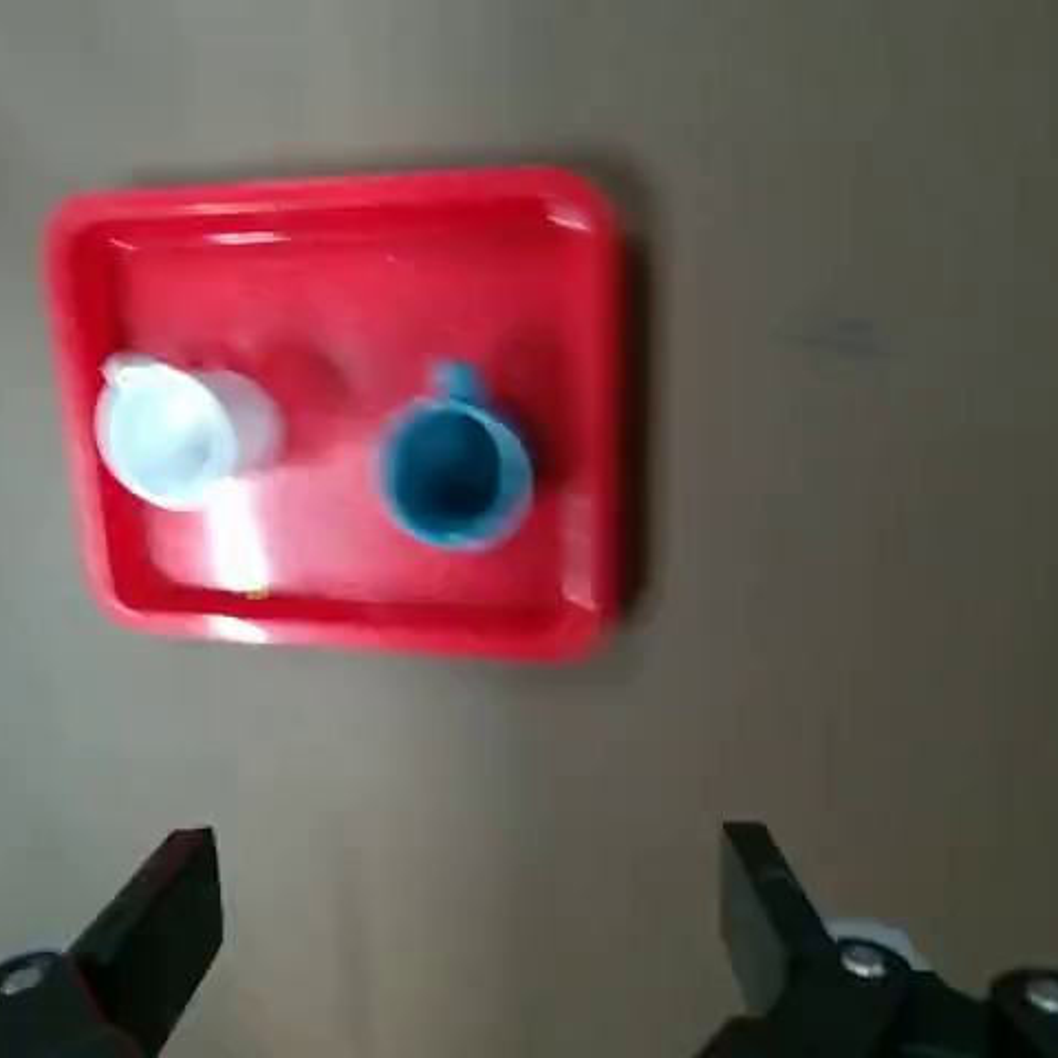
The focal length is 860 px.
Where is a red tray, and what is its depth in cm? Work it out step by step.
Pixel: (322, 287)
Endpoints: (332, 180), (340, 643)
Size in the image = √((340 − 332)² + (643 − 180)²) = 463 px
Real size ≈ 26.0 cm
Distance = focal length × real size / size in the image = 860 × 26.0 / 463 = 48.3 cm
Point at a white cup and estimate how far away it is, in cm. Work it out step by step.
Pixel: (175, 430)
Endpoints: (95, 422), (276, 453)
Size in the image = √((276 − 95)² + (453 − 422)²) = 184 px
Real size ≈ 9.9 cm
Distance = focal length × real size / size in the image = 860 × 9.9 / 184 = 46.3 cm
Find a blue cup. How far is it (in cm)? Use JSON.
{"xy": [459, 474], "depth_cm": 49.1}
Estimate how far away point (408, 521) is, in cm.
43.8
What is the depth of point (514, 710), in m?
0.532
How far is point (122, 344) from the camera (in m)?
0.522
